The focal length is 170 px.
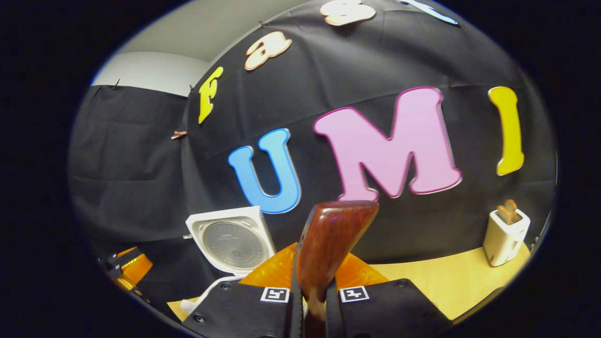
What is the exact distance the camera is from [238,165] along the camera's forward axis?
61.9 centimetres

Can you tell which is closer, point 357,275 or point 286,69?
point 357,275

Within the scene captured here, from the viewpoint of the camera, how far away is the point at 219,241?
1.229ft

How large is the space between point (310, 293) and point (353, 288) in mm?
26

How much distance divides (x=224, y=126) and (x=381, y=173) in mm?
632

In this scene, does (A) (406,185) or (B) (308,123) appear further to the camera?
(B) (308,123)

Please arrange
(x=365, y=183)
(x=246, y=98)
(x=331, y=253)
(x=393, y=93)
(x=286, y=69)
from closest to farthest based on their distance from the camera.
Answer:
1. (x=331, y=253)
2. (x=393, y=93)
3. (x=365, y=183)
4. (x=286, y=69)
5. (x=246, y=98)

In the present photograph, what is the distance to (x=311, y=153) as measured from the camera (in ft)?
1.549

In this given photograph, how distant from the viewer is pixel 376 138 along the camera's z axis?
14.65 inches

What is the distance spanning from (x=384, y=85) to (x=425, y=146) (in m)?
0.200

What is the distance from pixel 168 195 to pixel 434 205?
1.204 meters

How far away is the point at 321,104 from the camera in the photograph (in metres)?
0.426

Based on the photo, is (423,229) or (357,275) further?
(423,229)

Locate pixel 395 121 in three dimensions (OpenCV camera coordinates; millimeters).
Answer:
(229, -133, 338)

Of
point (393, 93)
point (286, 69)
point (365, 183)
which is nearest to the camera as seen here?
point (393, 93)

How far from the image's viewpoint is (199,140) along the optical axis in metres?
0.759

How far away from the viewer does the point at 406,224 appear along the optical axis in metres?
0.390

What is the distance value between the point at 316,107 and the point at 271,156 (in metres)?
0.230

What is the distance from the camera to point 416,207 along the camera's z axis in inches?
14.27

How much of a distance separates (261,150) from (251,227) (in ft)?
0.993

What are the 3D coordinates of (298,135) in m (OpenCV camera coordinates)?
(-0.007, -0.114, 0.481)

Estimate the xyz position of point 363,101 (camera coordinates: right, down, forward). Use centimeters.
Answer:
(15.8, -19.5, 36.6)

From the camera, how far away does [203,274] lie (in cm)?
69.6
